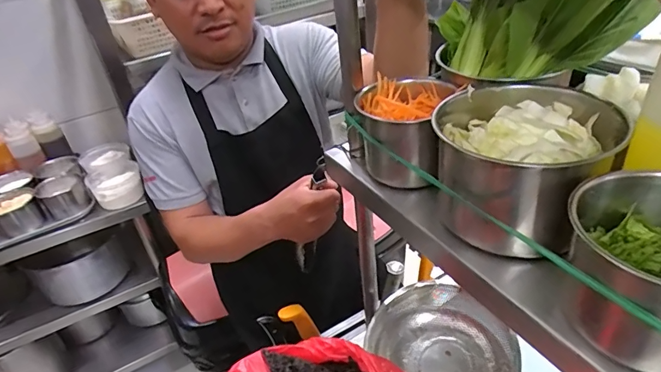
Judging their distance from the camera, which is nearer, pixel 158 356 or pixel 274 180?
pixel 274 180

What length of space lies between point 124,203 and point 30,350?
2.116 ft

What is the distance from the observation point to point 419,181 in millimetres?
482

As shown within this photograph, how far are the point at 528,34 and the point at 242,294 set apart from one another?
972mm

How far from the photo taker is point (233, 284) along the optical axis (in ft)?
3.767

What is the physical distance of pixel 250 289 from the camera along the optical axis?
1147 millimetres

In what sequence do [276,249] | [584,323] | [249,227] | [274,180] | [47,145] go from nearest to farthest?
[584,323] → [249,227] → [274,180] → [276,249] → [47,145]

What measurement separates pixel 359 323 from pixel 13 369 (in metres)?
1.219

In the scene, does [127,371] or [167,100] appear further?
[127,371]

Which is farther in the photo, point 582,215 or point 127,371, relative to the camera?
point 127,371

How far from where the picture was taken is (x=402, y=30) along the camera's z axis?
23.61 inches

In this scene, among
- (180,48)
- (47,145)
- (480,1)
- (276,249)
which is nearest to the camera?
(480,1)

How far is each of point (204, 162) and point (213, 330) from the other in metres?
0.623

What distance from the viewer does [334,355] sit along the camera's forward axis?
1.822 ft

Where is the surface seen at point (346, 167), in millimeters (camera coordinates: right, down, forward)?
(21, -24, 553)

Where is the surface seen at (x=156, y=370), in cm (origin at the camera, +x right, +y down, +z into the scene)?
(-70.1, 74.1, 171.4)

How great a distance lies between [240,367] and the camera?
21.18 inches

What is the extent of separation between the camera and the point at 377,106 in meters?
0.498

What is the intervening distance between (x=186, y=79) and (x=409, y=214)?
0.487 meters

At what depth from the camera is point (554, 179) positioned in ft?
1.092

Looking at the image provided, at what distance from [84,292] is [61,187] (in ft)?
1.189

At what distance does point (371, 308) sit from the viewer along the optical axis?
2.410 ft

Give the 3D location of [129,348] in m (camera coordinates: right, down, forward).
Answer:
(-0.791, 0.639, 1.677)
